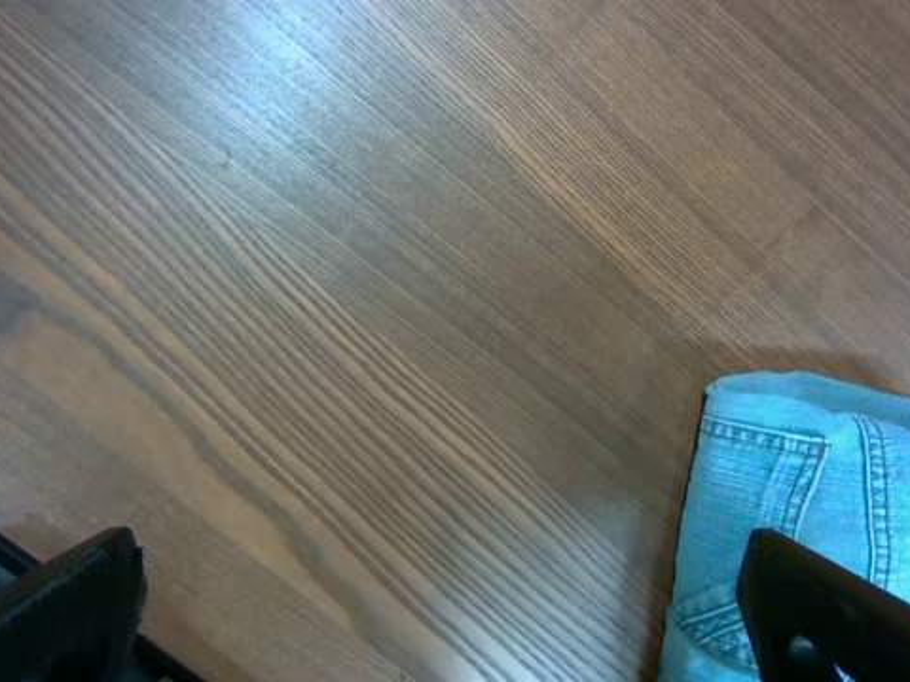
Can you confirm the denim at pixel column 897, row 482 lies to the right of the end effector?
yes
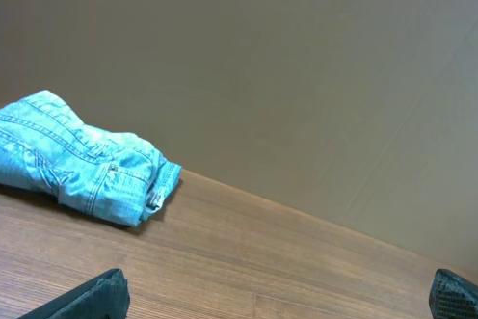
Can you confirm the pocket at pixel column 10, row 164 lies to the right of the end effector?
no
